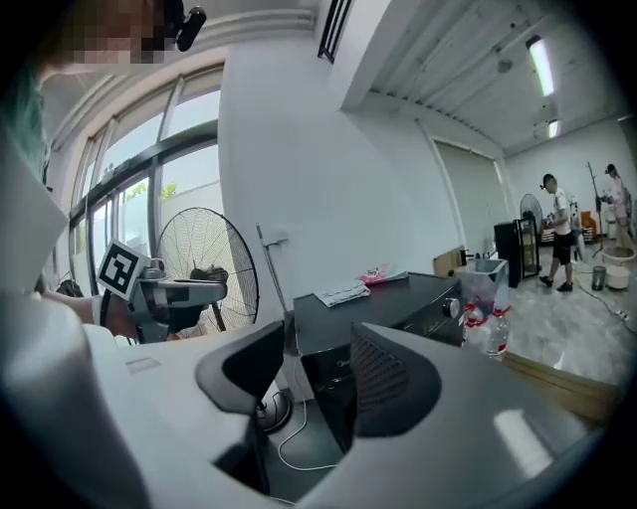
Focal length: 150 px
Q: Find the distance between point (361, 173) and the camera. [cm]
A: Point (361, 173) sits about 118.3 centimeters away.
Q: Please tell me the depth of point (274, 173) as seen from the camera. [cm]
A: That's 105.9 centimeters.
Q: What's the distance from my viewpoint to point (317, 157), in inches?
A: About 44.2 inches.
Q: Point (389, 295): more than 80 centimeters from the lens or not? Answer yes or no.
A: No.
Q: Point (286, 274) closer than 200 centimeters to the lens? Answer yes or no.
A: Yes.
